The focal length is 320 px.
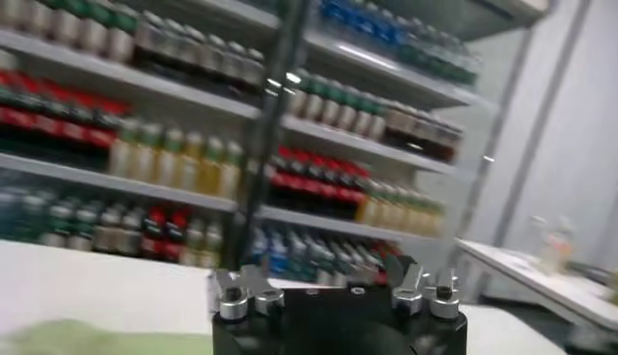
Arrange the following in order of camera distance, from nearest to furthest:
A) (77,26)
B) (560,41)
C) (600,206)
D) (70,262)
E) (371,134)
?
1. (70,262)
2. (77,26)
3. (371,134)
4. (560,41)
5. (600,206)

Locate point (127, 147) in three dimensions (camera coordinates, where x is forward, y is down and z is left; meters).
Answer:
(1.075, -0.121, 0.615)

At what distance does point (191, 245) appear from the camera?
1.19 metres

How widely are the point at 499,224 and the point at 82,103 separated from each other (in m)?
2.77

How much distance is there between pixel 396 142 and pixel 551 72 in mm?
1894

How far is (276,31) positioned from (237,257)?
2.845ft

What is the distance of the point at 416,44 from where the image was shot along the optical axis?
1.38 meters

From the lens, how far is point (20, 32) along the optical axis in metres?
0.98

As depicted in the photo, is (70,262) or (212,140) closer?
(70,262)

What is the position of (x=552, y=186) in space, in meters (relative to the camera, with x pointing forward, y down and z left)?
(2.716, 0.034, -2.098)

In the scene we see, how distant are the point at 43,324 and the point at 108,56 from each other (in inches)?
40.40

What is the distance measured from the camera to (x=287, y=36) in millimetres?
1064

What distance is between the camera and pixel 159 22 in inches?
42.80

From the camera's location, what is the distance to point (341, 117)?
1.32 meters

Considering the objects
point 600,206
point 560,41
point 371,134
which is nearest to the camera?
point 371,134

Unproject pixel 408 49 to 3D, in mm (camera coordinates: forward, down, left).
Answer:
(1385, -581, -436)

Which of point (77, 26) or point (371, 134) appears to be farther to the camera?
point (371, 134)

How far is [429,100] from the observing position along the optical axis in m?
1.59

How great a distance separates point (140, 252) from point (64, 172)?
0.36m

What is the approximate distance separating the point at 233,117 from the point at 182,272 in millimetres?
1061

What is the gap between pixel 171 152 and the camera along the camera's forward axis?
1.13 meters

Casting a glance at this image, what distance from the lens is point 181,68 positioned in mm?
1130

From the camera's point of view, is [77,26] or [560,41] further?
[560,41]
